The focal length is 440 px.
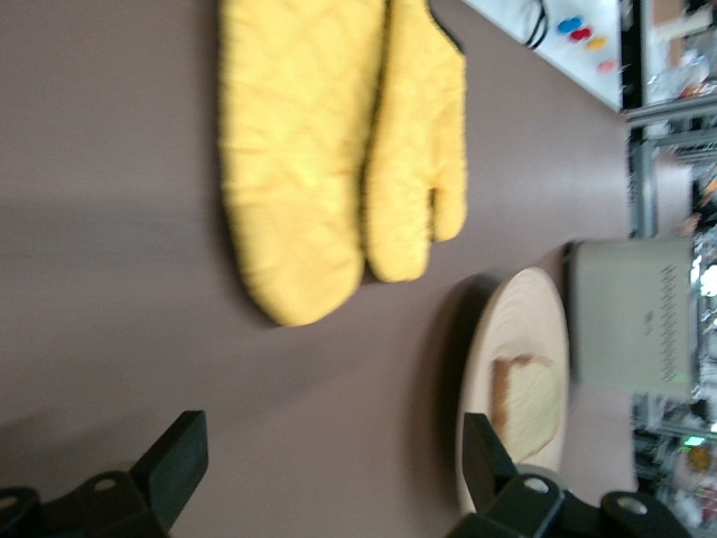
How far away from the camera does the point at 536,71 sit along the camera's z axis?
24.19 inches

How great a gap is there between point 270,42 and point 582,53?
0.813m

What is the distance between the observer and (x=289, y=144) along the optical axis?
239mm

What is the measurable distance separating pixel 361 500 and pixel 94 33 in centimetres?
31.5

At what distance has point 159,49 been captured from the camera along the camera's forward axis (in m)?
0.201

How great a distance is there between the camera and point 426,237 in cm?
33.4

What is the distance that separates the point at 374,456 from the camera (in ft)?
1.061

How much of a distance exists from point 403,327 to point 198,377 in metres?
0.181

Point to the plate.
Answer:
(492, 355)

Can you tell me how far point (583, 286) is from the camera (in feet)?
2.261

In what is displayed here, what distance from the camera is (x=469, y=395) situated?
0.369 m

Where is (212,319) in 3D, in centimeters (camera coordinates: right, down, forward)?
(-7.6, 2.4, 22.1)

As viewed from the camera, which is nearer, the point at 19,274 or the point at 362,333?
the point at 19,274

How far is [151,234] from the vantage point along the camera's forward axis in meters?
0.198

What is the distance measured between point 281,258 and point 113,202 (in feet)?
0.274

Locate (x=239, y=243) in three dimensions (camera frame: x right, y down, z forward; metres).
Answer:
(-0.064, -0.016, 0.226)

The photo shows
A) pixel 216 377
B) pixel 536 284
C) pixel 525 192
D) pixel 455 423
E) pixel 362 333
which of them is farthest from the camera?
pixel 525 192

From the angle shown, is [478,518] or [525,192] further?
[525,192]
